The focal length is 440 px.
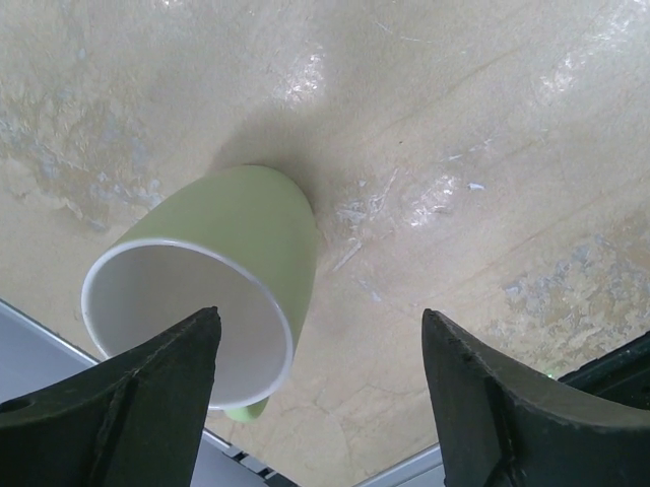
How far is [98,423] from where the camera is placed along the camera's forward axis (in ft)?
0.245

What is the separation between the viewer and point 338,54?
201 mm

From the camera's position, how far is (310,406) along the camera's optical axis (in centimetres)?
32.6

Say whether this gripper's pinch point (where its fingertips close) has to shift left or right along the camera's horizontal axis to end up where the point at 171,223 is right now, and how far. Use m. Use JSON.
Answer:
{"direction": "left", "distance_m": 0.051}

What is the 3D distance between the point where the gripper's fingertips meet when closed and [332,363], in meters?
0.162

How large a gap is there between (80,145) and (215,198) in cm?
12.1

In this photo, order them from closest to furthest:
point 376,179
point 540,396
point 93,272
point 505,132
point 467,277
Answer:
point 540,396, point 93,272, point 505,132, point 376,179, point 467,277

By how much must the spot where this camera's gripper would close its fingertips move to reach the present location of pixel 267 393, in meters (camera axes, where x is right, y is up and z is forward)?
(-0.021, -0.033, 0.022)

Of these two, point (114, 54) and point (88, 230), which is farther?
point (88, 230)

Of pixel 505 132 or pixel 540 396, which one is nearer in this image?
pixel 540 396

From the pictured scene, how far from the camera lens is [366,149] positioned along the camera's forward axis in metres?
0.221

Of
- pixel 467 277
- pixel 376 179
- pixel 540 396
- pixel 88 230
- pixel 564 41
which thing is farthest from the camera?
pixel 88 230

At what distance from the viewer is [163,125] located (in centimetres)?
23.2

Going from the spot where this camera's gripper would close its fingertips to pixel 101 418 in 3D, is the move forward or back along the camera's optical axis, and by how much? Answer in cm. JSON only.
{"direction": "back", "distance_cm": 7.2}

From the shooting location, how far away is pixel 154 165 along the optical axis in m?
0.245

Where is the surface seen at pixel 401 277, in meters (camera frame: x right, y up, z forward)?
(0.045, -0.020, 0.256)

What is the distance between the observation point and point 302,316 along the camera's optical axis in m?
0.171

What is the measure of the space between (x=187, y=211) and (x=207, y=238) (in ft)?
0.069

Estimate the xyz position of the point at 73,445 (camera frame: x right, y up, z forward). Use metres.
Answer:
(-0.039, -0.031, 0.068)

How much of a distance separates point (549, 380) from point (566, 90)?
159 millimetres

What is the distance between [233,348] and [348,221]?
0.092m

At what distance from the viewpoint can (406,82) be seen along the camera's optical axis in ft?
0.662

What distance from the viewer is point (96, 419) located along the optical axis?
7.4cm

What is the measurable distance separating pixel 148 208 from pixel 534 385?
23.3 cm

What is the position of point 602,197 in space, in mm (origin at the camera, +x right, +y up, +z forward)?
(140, 23, 213)

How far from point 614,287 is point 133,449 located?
0.251 metres

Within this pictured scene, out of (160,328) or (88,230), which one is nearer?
(160,328)
